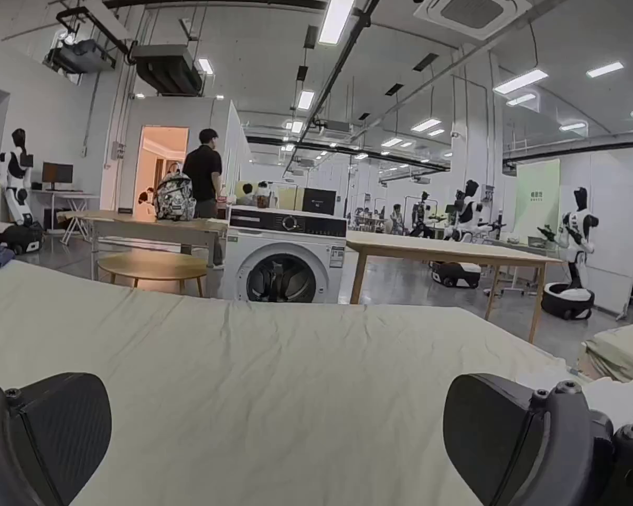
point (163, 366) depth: 47.0 centimetres.
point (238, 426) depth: 37.1 centimetres.
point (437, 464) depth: 32.6 centimetres.
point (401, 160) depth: 747.8 centimetres.
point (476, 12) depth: 228.4 centimetres.
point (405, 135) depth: 770.7 centimetres.
